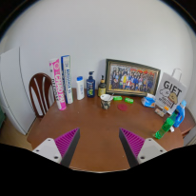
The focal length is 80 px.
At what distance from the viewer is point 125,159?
32.8 centimetres

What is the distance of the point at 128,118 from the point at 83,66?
647mm

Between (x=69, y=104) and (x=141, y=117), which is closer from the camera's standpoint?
(x=141, y=117)

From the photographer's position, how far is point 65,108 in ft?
2.086

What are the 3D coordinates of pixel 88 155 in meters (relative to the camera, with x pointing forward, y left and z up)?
(0.351, 0.048, -0.296)

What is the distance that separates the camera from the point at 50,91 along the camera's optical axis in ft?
2.836

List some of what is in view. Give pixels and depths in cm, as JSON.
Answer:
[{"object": "framed photograph", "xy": [132, 78], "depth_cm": 77.3}, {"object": "chair", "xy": [41, 91], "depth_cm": 80.8}, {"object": "green bottle", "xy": [165, 128], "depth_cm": 34.9}, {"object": "dark bottle", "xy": [91, 85], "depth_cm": 71.6}, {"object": "small cup", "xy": [105, 102], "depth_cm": 61.6}, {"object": "white bottle", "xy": [80, 87], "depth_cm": 70.0}]

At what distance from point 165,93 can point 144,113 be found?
32.8 cm

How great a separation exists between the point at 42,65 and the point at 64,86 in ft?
1.819

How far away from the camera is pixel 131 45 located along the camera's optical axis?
64.5 cm

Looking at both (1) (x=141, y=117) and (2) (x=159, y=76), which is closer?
(1) (x=141, y=117)

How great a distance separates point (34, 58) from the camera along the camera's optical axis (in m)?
0.735

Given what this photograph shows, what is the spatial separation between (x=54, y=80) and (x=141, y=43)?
0.849 metres

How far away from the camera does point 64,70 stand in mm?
535

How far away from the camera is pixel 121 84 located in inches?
31.71

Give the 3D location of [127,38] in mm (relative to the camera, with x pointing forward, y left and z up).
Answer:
(613, -276, 576)

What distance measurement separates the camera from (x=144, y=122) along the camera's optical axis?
55.1 centimetres

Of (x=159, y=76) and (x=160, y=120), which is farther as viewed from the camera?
(x=159, y=76)
